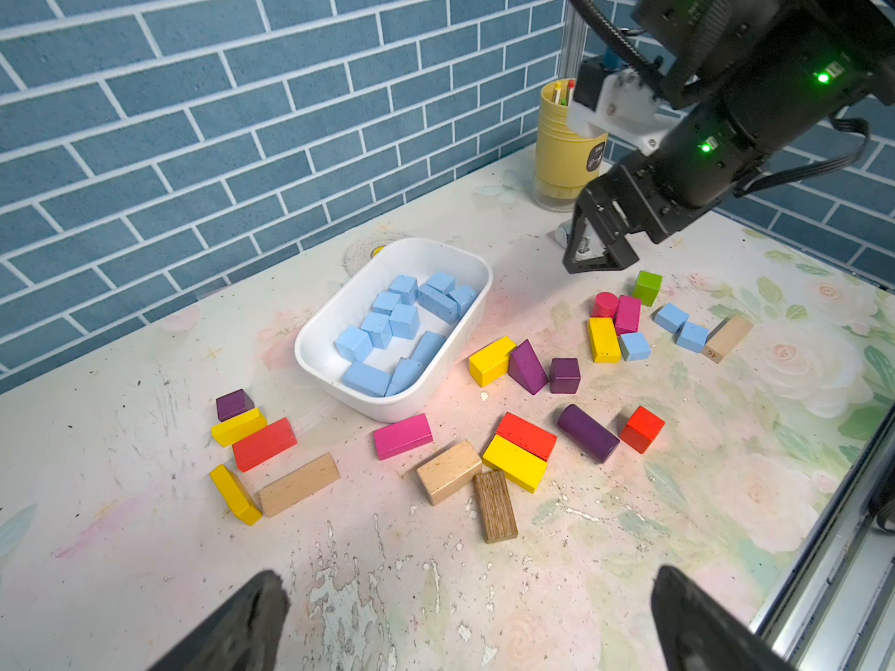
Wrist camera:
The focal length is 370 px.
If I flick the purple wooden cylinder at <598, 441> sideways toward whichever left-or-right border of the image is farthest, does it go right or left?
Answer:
Left
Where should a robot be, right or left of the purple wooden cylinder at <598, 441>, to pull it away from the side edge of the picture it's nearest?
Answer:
Left
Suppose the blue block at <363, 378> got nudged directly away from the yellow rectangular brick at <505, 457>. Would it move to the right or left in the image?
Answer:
Left
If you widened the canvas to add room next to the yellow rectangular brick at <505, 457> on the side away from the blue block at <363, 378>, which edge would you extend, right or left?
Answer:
Right
